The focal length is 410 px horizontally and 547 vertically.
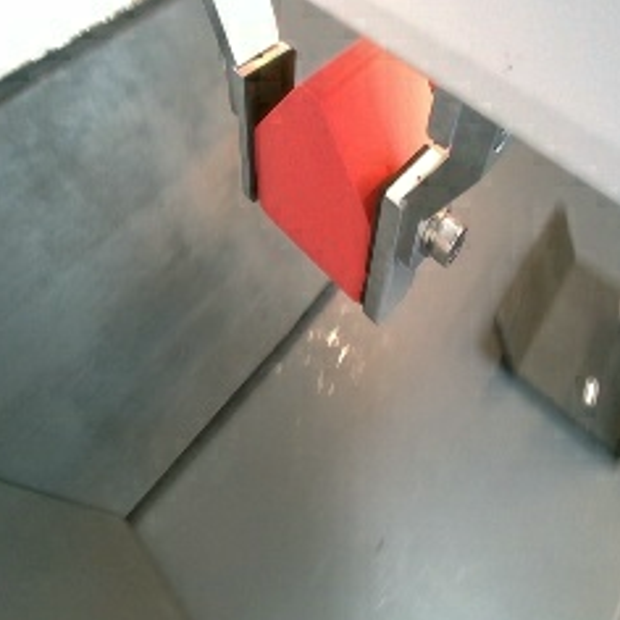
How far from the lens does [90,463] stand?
253mm

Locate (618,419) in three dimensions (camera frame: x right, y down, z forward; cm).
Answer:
(21.9, 5.8, 29.7)

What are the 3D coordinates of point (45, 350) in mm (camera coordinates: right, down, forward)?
(-160, 19, 241)

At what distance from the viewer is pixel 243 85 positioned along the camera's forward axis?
0.446 ft

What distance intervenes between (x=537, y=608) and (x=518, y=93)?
0.266m

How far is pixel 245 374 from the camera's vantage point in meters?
0.309

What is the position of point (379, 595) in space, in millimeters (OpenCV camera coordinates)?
(42, 131, 251)

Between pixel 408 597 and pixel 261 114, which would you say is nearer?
pixel 261 114

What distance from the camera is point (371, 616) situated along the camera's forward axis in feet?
0.806

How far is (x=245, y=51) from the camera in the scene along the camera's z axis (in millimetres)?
136

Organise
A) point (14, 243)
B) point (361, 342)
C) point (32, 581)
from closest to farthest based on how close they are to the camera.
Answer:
point (32, 581)
point (14, 243)
point (361, 342)

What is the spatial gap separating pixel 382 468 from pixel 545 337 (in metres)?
0.157

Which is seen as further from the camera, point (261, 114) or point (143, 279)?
point (143, 279)

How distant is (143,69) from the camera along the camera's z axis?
27.6cm

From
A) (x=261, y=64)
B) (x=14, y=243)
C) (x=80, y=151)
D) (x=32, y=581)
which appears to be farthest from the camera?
(x=80, y=151)

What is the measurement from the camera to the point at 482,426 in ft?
0.991

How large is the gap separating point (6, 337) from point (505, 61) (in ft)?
0.881

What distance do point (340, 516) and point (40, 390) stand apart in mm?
197

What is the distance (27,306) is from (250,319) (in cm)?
14.5

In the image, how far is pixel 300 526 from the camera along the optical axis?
0.883 ft

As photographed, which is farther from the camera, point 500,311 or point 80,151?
point 500,311

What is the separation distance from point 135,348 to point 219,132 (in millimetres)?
133

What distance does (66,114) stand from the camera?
0.250 meters
